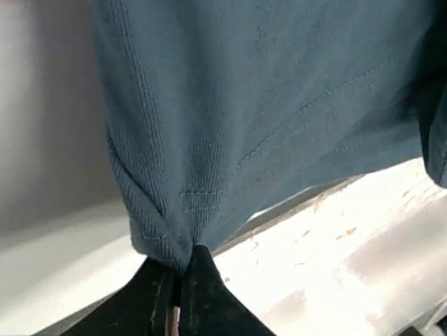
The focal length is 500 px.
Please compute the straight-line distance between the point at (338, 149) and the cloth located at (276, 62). About 6.8 centimetres.
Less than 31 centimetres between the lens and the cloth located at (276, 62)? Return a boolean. true
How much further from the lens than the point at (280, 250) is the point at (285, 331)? 11.9 centimetres.
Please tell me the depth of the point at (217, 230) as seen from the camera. I'd say 16.4 centimetres.
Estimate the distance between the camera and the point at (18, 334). Estimated at 16.9 centimetres.
